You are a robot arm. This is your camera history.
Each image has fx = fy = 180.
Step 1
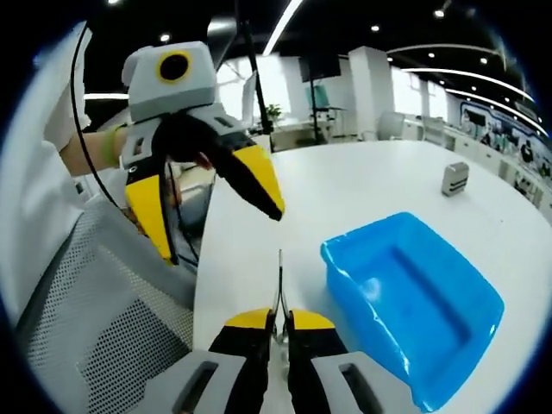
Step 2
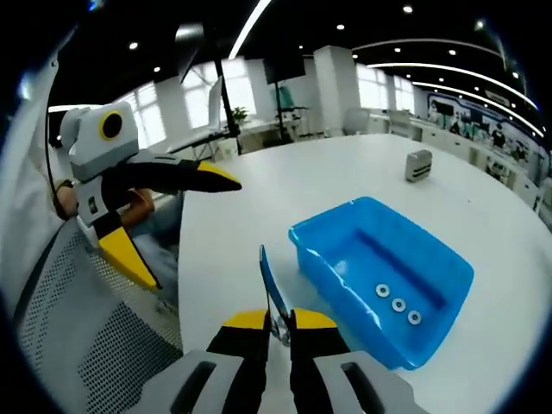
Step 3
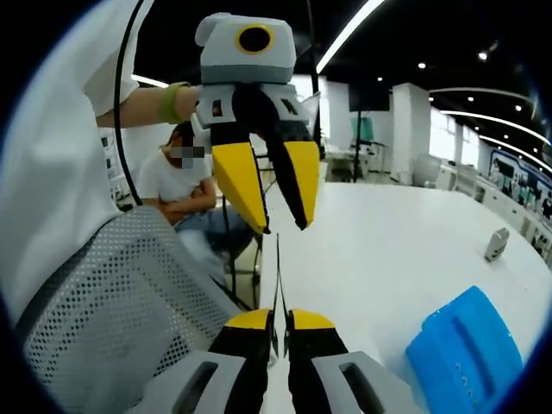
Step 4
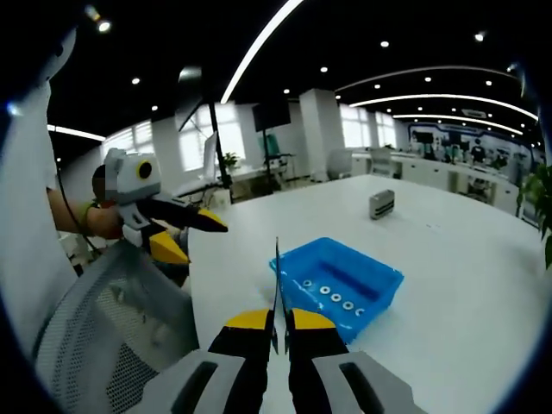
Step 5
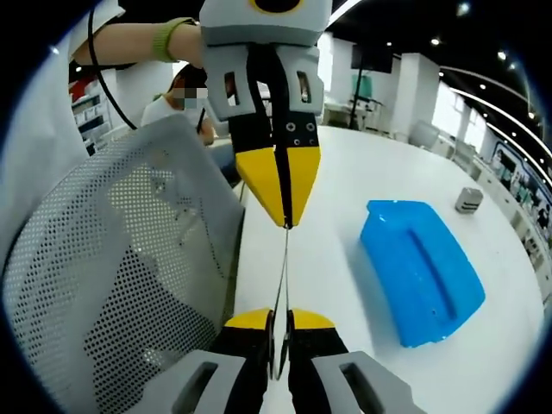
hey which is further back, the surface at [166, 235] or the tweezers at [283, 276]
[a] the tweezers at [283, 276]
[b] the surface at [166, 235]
[a] the tweezers at [283, 276]
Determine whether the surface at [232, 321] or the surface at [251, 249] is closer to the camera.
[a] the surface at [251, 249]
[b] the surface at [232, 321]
[b] the surface at [232, 321]
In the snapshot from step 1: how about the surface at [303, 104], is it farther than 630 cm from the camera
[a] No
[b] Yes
[a] No
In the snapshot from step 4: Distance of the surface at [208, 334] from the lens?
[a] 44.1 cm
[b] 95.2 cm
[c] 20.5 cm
[c] 20.5 cm
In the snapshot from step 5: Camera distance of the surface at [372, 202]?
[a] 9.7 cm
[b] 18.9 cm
[b] 18.9 cm
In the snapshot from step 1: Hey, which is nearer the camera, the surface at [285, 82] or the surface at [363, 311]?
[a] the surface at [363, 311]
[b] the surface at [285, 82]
[a] the surface at [363, 311]
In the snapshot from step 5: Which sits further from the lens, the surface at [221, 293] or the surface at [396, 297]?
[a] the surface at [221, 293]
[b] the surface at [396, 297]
[a] the surface at [221, 293]
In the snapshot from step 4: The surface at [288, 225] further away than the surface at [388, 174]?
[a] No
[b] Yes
[a] No
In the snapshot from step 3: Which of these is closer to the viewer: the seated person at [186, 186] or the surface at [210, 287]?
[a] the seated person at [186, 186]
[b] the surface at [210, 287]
[b] the surface at [210, 287]
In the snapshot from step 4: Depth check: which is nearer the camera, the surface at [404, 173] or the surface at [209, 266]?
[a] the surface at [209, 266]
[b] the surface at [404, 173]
[a] the surface at [209, 266]
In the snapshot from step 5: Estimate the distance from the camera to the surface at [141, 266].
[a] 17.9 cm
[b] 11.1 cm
[b] 11.1 cm
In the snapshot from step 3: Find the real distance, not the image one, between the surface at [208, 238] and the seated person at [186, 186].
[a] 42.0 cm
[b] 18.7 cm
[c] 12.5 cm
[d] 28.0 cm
[d] 28.0 cm
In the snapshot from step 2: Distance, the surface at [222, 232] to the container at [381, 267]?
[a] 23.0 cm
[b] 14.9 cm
[a] 23.0 cm
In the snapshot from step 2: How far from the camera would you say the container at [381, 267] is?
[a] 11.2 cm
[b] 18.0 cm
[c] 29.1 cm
[b] 18.0 cm
